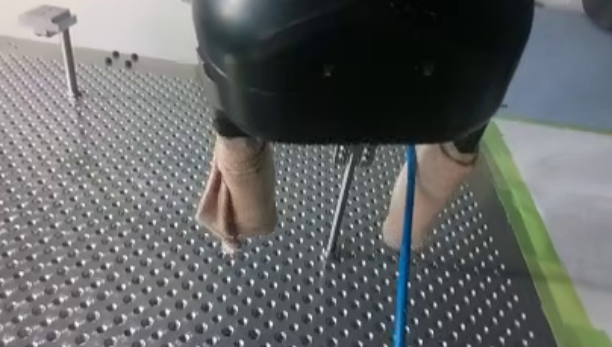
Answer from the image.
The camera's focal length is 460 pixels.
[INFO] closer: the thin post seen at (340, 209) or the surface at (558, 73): The thin post seen at (340, 209)
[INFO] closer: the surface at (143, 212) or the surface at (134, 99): The surface at (143, 212)
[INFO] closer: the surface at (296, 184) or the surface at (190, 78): The surface at (296, 184)
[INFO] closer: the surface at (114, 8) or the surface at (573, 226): The surface at (573, 226)
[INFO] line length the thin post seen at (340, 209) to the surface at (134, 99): 14.3 inches
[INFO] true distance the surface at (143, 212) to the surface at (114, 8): 32.2 inches
